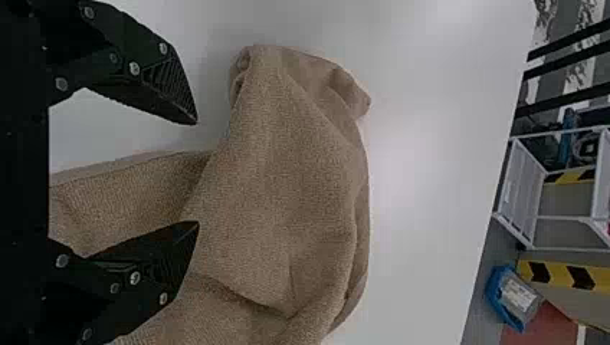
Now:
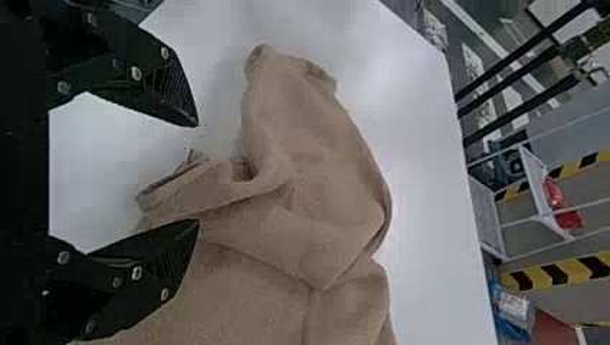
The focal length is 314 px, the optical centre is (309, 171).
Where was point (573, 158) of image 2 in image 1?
out of view
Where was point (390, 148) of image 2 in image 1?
[382, 162]
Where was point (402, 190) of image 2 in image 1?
[376, 228]
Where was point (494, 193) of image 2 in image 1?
[547, 172]
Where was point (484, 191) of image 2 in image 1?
[534, 170]
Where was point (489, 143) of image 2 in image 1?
[568, 111]
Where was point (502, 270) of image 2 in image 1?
[521, 258]
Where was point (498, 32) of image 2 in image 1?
out of view
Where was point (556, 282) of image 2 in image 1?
[578, 285]
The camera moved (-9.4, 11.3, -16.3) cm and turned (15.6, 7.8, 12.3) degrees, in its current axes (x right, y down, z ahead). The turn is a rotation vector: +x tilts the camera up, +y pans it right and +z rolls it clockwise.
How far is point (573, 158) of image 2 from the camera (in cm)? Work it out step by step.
In image 1: out of view, so can't triangulate
Estimated depth ≈ 201.1 cm
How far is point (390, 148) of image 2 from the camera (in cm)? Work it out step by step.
In image 1: (382, 162)
Lens distortion: small
With the camera's turn undone = (382, 162) rotated by (-15.6, -7.8, -12.3) degrees = (345, 237)
Parallax in y = 237 - 148 = 89 px
Pixels from centre = 237 - 171 = 66 px
Depth = (focal length · move down - pixels from centre · move ahead) / parallax = (314 · 11.3 - 66 · (-16.3)) / 89 = (3548.2 - (-1075.8)) / 89 = 4624 / 89 = 52.0 cm
